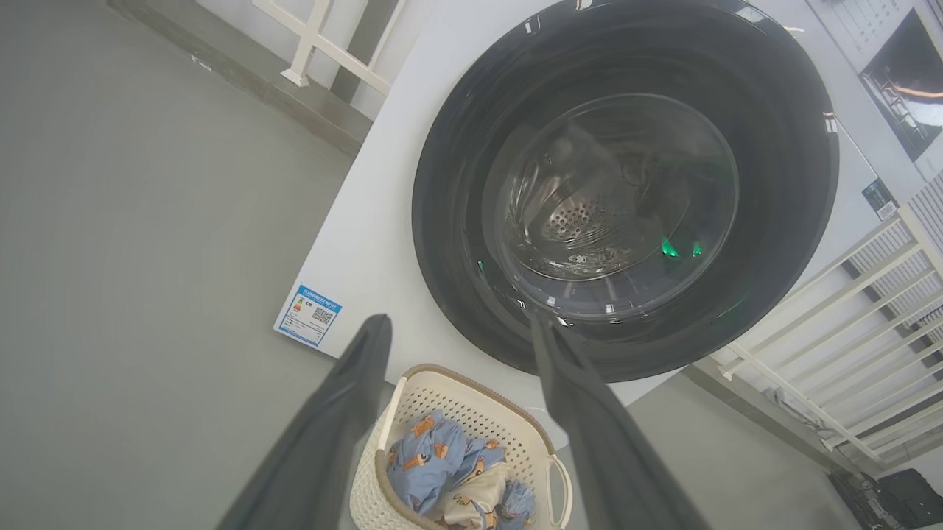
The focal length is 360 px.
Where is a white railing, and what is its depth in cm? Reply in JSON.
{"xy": [309, 28], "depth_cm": 110.2}
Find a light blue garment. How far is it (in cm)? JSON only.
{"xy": [427, 455], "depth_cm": 51.7}
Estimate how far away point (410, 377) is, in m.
0.535
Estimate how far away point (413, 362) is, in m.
0.618
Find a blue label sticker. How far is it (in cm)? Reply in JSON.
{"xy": [312, 311], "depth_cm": 56.1}
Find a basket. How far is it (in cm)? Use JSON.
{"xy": [433, 389], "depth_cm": 60.0}
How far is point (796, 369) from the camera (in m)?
1.809
